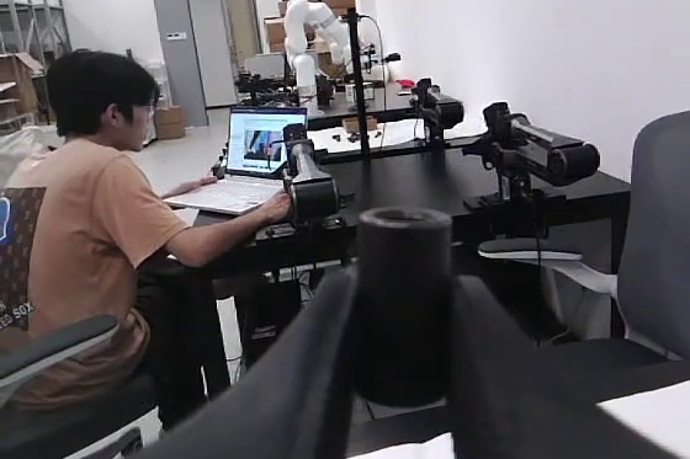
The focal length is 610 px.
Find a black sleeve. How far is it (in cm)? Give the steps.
Location: (403, 260)
Endpoints: (399, 406), (406, 208)
Span in pixels = √((406 − 399)² + (406 − 208)²) = 198 px
Actual span ≈ 3.6 cm
Depth = focal length × actual span ÷ span in pixels = 610 × 3.6 ÷ 198 = 11.1 cm
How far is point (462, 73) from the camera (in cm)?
279.0
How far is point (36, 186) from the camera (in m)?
1.35
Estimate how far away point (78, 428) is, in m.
1.34
